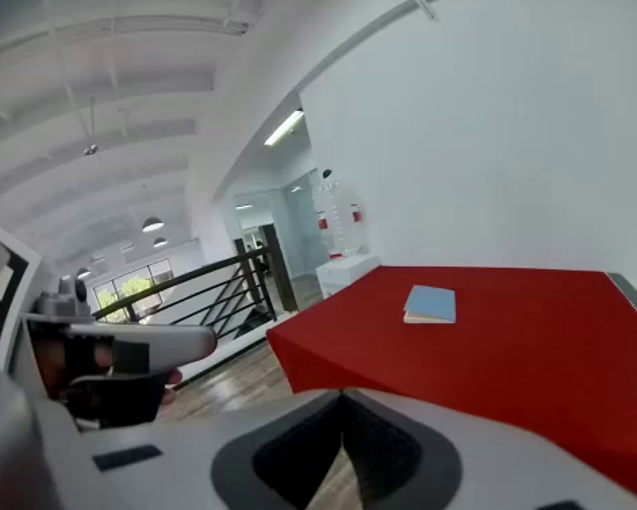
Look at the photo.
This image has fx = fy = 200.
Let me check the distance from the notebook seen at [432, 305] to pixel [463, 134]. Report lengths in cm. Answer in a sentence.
It comes to 75.8cm.
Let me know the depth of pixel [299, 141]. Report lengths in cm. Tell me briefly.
Roughly 464.9cm from the viewpoint.
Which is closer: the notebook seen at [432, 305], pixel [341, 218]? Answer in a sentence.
It's the notebook seen at [432, 305].
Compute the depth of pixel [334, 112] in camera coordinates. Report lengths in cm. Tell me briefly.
About 123.2cm.
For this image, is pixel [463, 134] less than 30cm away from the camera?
No
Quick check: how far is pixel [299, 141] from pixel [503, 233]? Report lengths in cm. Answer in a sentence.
My estimate is 488.5cm.
